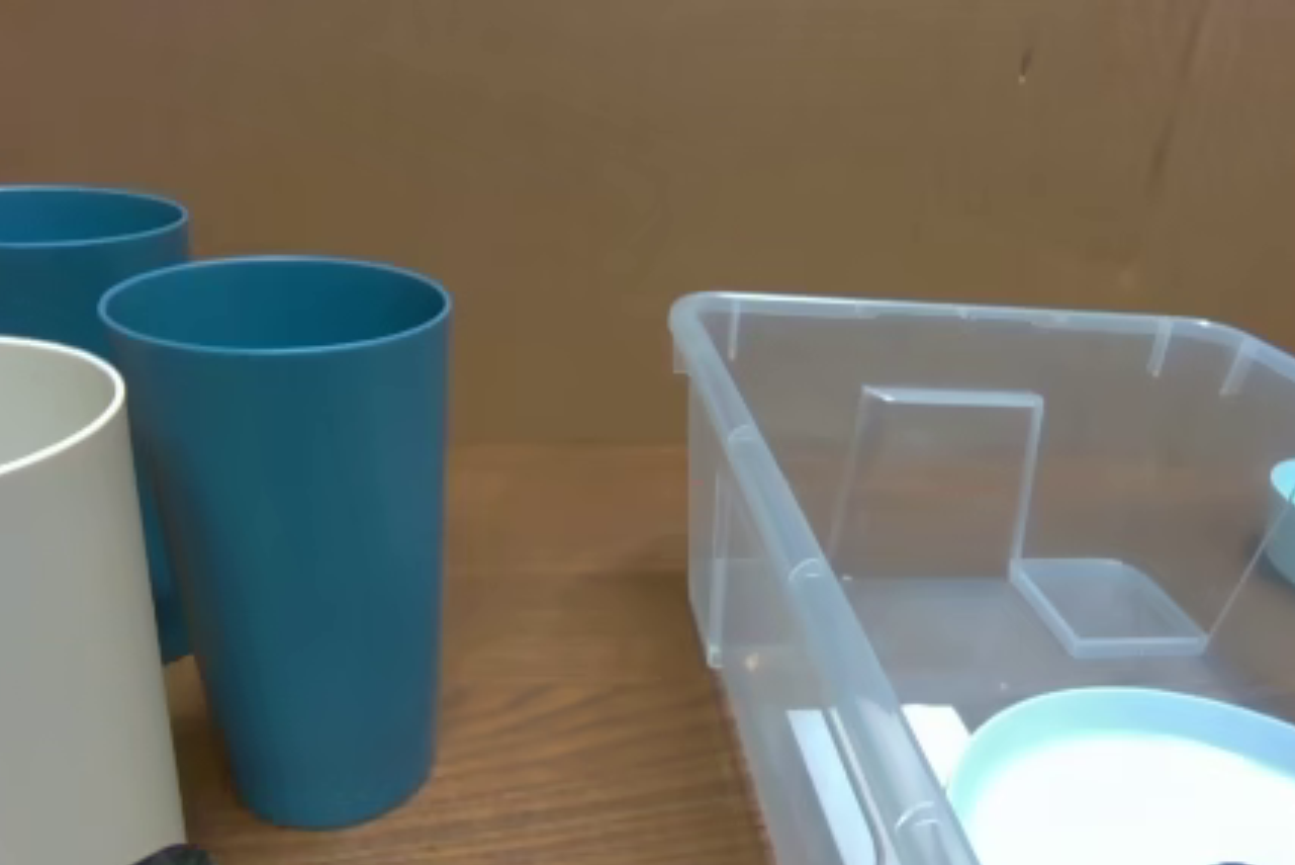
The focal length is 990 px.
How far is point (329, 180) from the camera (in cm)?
52.8
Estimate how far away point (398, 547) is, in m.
0.28
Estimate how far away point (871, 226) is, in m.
0.58
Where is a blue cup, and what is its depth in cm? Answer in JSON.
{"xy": [316, 544], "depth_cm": 26.6}
